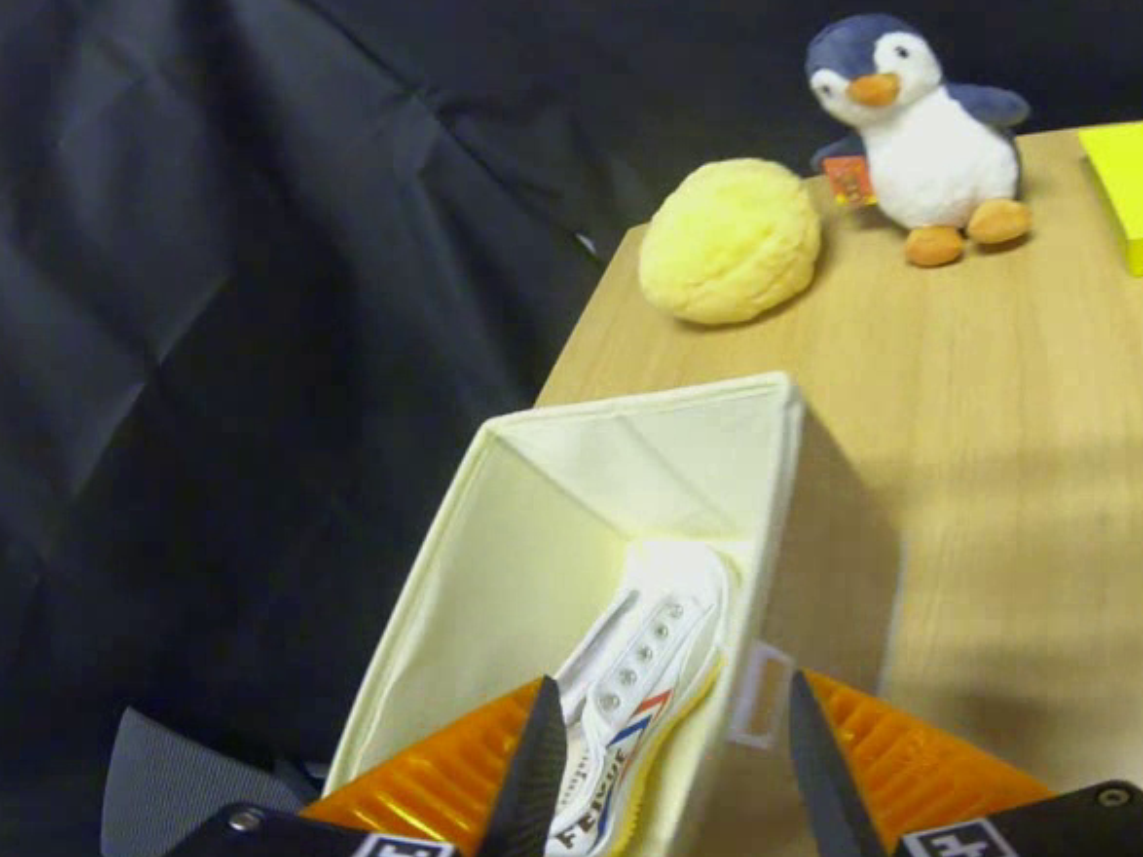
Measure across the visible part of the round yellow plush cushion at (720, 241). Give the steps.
Real size: about 14.4 cm
Opposite edges: (643, 241), (820, 241)
Apparent size = 820 - 643 = 177 px
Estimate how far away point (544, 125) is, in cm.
87.6
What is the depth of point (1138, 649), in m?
0.224
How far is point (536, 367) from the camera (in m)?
1.071
